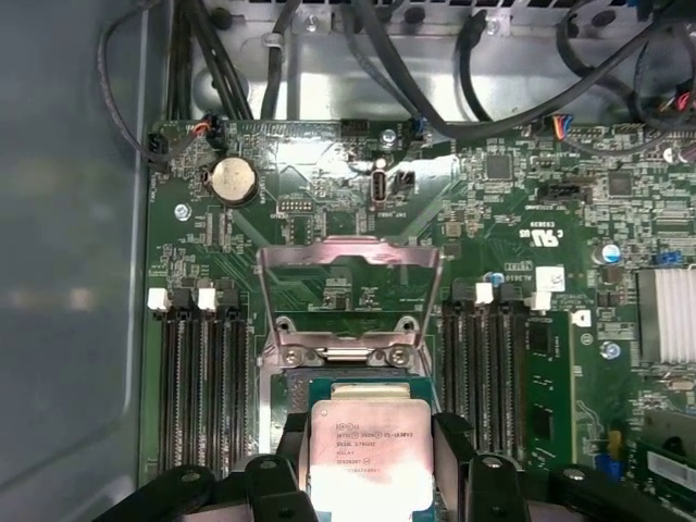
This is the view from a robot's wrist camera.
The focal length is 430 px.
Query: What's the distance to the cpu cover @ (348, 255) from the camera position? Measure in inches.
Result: 7.6 inches, roughly.
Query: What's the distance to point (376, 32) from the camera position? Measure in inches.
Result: 5.6 inches, roughly.
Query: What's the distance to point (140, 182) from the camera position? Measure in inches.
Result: 7.6 inches, roughly.
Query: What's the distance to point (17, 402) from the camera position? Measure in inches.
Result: 4.7 inches, roughly.
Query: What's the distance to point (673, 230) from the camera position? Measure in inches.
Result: 7.9 inches, roughly.
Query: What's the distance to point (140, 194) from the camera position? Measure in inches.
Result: 7.6 inches, roughly.
